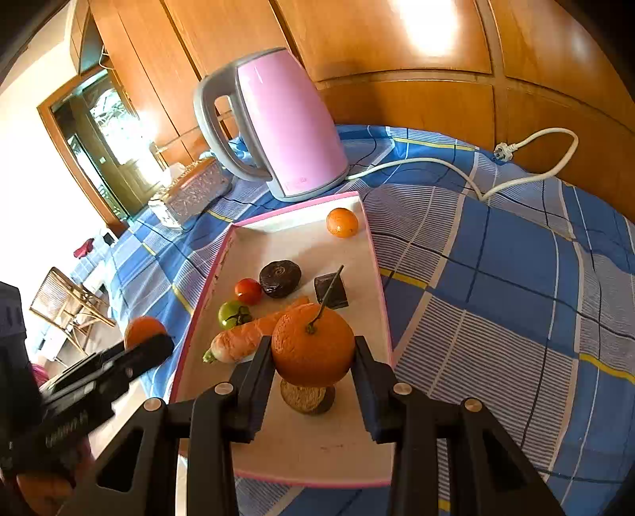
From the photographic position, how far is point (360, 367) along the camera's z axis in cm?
9.3

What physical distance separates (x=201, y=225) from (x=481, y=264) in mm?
469

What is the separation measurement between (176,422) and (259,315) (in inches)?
7.07

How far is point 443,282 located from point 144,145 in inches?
150.82

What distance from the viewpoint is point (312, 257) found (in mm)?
272

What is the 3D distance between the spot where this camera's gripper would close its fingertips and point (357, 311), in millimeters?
90

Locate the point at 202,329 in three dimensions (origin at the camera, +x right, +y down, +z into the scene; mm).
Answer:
(-117, 56, 237)

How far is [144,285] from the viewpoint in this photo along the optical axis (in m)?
0.376

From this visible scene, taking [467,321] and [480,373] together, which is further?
[467,321]

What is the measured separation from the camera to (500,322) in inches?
6.39

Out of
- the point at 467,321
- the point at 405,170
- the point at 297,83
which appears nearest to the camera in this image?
the point at 467,321

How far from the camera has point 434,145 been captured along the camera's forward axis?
0.351 m

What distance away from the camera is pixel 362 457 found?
5.14 inches

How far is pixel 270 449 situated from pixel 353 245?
0.215m

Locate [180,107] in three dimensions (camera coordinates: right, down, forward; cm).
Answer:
(-50.1, -64.5, 66.2)

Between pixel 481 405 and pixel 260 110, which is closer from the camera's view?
pixel 481 405

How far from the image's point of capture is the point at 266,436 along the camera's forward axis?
0.522 feet

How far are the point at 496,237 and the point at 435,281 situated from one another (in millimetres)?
98

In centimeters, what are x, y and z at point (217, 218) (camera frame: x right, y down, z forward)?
(-18.8, -11.5, 44.8)

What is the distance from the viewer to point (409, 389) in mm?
76

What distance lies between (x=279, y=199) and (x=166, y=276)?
9.36 inches

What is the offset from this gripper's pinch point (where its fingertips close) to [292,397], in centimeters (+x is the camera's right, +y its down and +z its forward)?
(-1.5, 4.6, 2.3)

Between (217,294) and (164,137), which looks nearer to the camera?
(217,294)

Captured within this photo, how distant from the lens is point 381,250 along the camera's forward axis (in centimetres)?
25.0

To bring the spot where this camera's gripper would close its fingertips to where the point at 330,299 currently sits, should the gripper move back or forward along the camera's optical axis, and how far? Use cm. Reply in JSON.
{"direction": "forward", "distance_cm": 6.9}

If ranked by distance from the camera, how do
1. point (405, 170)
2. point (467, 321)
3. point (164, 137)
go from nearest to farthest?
point (467, 321) → point (405, 170) → point (164, 137)

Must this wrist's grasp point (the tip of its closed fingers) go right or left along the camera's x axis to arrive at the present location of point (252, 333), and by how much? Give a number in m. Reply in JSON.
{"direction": "left", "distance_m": 0.052}
